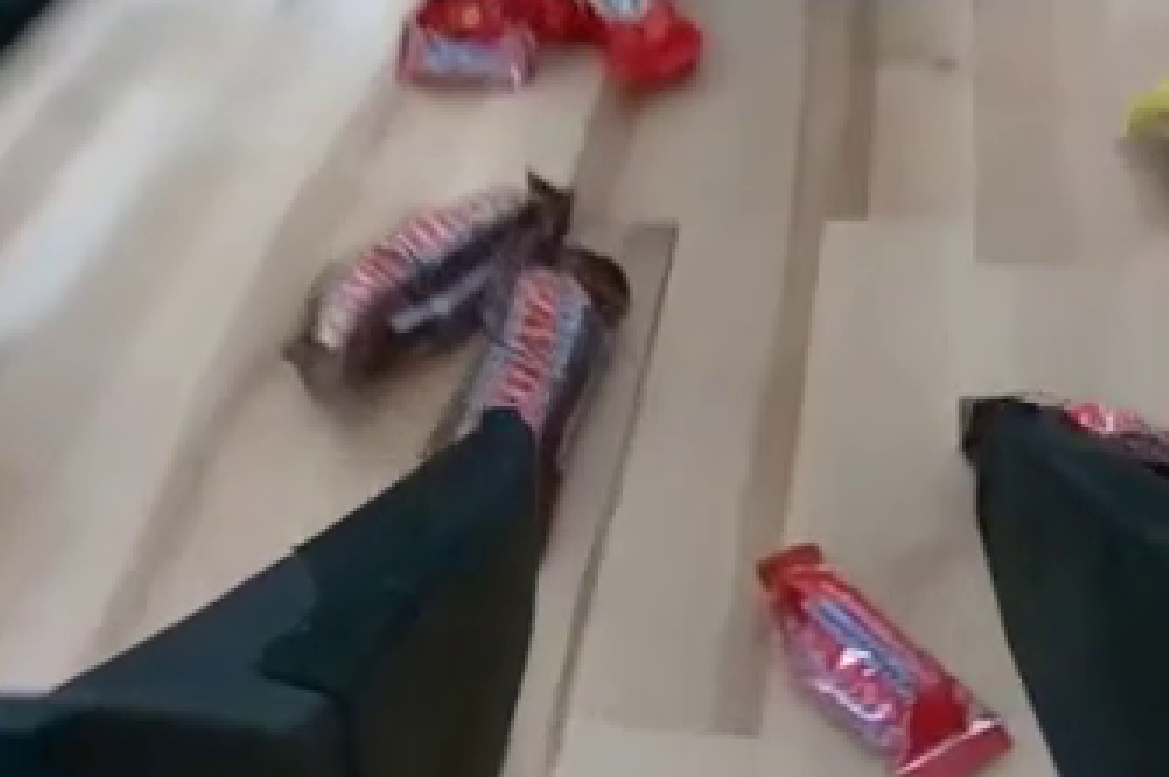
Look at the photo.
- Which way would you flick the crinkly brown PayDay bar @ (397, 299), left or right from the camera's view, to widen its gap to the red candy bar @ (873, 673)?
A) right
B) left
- B
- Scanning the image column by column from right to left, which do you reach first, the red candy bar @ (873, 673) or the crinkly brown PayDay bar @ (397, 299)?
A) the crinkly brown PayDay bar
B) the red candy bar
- B
